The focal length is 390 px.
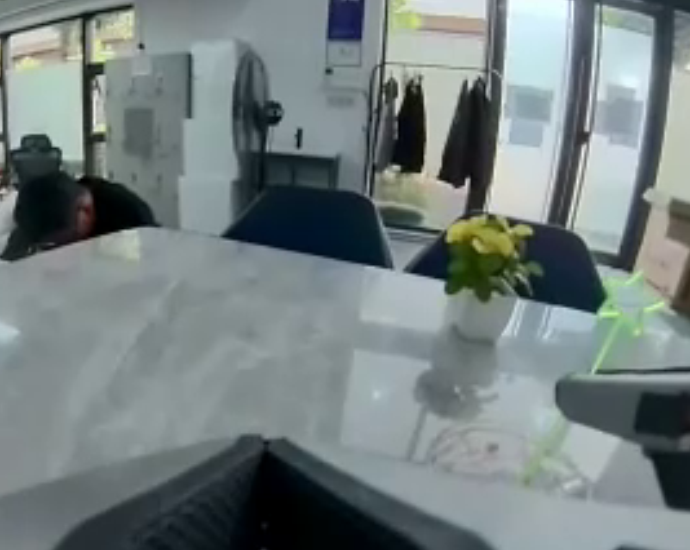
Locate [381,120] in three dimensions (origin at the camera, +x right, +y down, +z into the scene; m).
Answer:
(0.308, -1.207, 2.942)

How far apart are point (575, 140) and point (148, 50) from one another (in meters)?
4.026

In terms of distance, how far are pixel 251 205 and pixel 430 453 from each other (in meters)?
0.778

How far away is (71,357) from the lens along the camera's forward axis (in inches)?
13.44

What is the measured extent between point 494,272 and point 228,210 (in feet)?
9.292

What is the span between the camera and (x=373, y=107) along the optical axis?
10.157 ft

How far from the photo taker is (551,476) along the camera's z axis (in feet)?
0.983

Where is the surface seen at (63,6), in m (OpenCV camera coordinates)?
(-2.984, -2.987, 2.990)

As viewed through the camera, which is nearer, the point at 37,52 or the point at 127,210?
the point at 127,210

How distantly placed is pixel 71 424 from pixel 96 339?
0.456ft

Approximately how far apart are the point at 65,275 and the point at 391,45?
133.15 inches

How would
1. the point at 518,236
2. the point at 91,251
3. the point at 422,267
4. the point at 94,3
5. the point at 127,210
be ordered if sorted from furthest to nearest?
the point at 94,3
the point at 127,210
the point at 422,267
the point at 91,251
the point at 518,236

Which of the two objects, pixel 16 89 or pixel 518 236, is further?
pixel 16 89

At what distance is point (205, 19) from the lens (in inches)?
114.98

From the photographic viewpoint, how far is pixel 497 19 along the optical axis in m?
2.925

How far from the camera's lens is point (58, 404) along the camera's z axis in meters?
0.279

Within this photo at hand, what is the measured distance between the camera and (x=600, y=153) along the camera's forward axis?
10.709 ft

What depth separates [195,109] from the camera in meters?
2.910

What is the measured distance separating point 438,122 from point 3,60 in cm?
517.8

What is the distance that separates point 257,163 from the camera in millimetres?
2548

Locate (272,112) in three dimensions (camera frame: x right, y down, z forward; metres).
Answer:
(-0.434, -1.030, 2.296)

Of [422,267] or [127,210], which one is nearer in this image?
[422,267]

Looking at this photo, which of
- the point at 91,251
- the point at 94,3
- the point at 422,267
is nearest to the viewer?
the point at 91,251
